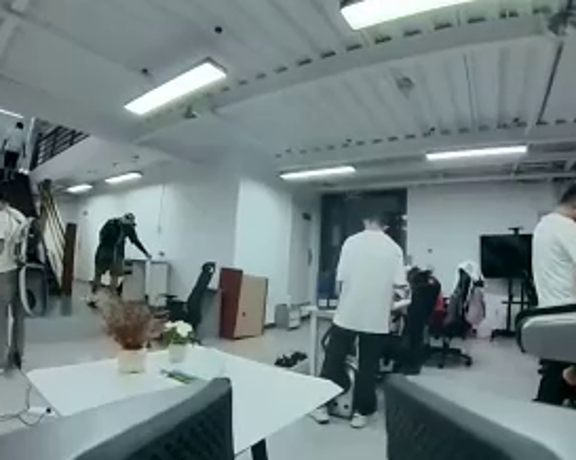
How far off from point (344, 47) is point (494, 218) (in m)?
3.721

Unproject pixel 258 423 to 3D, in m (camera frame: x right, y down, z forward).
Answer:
(-0.075, 0.466, 0.699)

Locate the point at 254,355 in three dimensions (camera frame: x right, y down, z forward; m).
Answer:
(-0.394, 1.434, 3.490)

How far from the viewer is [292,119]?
12.088 feet

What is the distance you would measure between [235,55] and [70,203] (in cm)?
443.9

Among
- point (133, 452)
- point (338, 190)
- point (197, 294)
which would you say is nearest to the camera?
point (133, 452)

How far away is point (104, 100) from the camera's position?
10.617 feet

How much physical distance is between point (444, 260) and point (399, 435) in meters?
5.205

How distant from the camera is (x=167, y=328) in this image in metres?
1.106

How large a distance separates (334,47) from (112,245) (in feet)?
12.222

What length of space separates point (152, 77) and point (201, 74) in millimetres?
1050

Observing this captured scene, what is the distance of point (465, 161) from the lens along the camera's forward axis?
4.110 m

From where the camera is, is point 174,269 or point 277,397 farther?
point 174,269

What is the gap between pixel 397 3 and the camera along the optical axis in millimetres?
1365

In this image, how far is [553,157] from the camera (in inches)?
135.58

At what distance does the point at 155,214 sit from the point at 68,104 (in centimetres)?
216.3

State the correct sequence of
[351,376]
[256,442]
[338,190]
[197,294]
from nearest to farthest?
1. [256,442]
2. [351,376]
3. [197,294]
4. [338,190]

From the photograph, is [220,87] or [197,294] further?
[197,294]

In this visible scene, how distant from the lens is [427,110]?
319.9cm

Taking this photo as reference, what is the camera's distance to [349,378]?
2.106 metres

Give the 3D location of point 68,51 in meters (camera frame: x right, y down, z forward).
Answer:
(-1.965, -1.570, 2.316)

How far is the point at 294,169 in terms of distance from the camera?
456.1cm

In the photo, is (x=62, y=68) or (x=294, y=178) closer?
(x=62, y=68)
